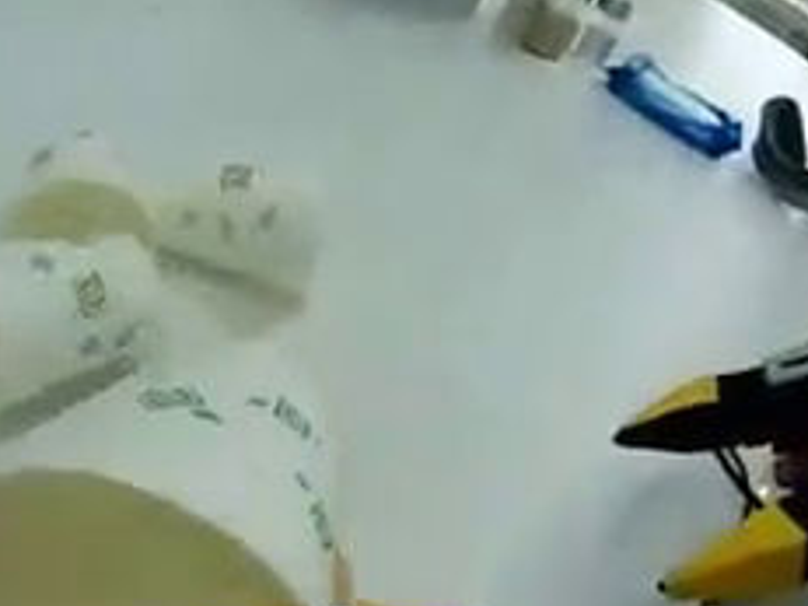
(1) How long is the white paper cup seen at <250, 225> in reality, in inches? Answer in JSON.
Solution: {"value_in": 3.1}
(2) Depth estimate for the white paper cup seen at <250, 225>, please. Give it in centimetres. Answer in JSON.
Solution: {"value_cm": 36.2}
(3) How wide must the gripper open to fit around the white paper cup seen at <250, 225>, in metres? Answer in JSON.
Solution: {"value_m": 0.055}
